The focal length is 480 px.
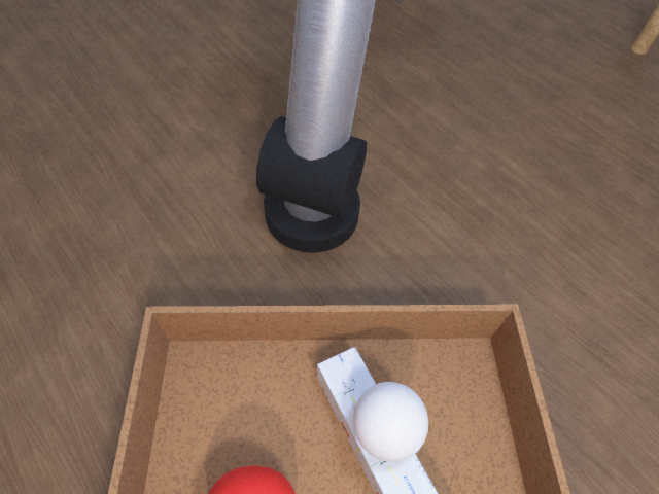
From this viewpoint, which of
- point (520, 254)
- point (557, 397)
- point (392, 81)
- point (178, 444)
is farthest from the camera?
point (392, 81)

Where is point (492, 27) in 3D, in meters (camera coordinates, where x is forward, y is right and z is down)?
(0.913, 0.313, -0.422)

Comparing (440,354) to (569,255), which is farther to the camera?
(569,255)

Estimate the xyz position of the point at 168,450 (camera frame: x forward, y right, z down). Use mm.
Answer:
(470, -159, 201)

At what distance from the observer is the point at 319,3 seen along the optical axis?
0.422 m

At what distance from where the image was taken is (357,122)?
74.8cm

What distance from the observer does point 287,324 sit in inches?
19.87

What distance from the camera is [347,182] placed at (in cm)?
51.8

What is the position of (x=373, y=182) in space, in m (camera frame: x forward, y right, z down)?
(0.680, 0.063, -0.092)

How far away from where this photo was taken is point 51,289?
564mm

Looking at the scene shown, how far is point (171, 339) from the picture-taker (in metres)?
0.528

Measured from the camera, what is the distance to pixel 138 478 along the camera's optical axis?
1.421 feet

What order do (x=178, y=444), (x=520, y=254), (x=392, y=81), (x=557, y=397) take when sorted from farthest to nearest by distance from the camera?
(x=392, y=81) → (x=520, y=254) → (x=557, y=397) → (x=178, y=444)

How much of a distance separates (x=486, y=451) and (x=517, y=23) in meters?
0.806

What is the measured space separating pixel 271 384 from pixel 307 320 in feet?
0.268

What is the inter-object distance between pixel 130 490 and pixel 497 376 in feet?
1.255

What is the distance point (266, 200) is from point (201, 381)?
0.234 metres

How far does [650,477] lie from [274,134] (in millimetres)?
526

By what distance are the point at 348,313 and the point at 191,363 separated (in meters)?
0.184

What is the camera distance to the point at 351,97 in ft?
1.597

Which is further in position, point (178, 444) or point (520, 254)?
point (520, 254)

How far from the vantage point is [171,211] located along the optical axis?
636 mm
